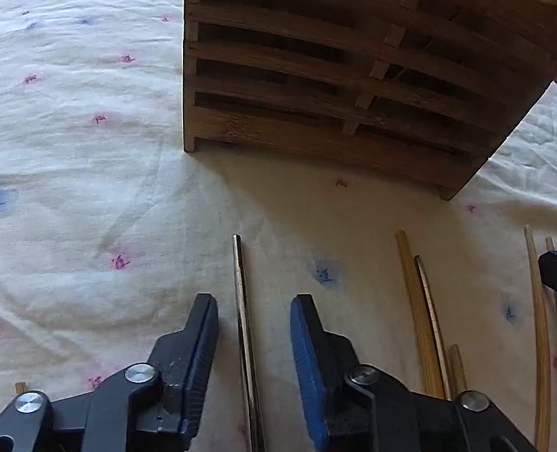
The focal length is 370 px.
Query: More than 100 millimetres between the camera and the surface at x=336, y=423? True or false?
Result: false
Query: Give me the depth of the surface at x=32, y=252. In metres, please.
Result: 0.118
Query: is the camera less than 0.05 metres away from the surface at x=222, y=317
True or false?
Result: false
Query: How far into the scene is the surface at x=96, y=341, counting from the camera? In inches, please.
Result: 4.3
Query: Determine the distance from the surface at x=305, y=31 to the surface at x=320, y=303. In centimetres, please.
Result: 9.7
